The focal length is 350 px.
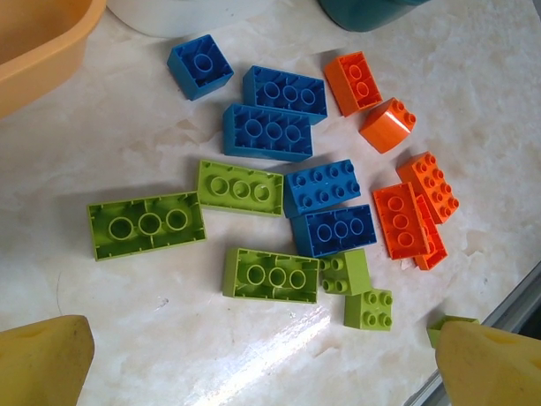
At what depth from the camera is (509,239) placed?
1.322 feet

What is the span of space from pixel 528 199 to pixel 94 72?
0.492m

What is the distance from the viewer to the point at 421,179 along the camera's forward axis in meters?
0.321

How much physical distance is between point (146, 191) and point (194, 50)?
10.2 centimetres

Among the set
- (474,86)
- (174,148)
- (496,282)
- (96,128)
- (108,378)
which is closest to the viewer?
(108,378)

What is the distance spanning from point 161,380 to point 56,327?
0.152 meters

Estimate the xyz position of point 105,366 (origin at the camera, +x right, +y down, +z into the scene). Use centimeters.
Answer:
(-9.5, 9.4, 19.4)

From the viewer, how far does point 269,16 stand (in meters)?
0.295

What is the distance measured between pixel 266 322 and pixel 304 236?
0.221 feet

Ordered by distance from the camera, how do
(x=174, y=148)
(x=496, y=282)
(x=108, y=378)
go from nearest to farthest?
(x=108, y=378)
(x=174, y=148)
(x=496, y=282)

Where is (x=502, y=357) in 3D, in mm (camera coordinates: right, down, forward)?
(49, 33, 73)

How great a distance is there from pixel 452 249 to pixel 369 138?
0.477ft

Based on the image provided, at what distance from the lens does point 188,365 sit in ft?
0.707

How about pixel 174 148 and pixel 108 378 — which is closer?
pixel 108 378

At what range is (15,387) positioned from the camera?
0.206 ft

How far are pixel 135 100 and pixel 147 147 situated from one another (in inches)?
1.31

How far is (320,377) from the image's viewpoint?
10.15 inches

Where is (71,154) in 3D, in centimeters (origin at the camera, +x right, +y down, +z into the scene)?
(-12.0, -2.9, 20.5)

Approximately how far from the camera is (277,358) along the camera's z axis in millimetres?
244

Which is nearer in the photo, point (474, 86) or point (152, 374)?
point (152, 374)

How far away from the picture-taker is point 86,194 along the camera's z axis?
0.206 m

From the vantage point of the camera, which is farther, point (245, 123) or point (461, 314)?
point (461, 314)

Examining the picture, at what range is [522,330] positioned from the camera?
0.385 m
